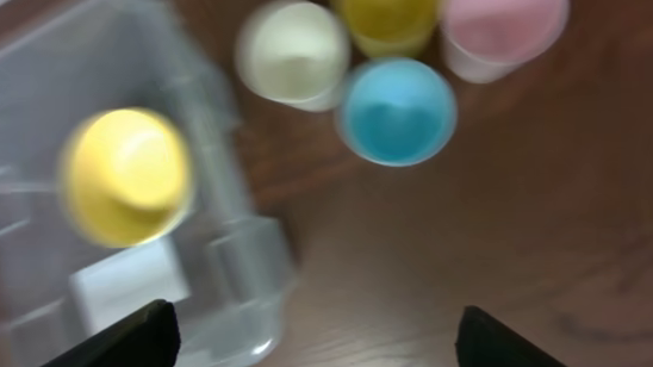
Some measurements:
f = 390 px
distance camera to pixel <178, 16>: 40 centimetres
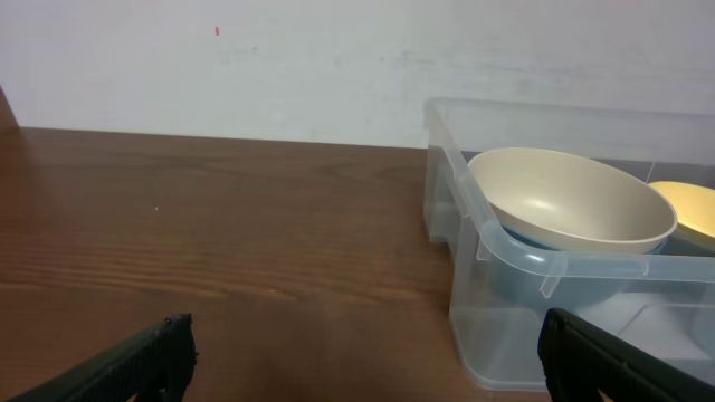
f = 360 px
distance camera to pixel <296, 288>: 33 centimetres
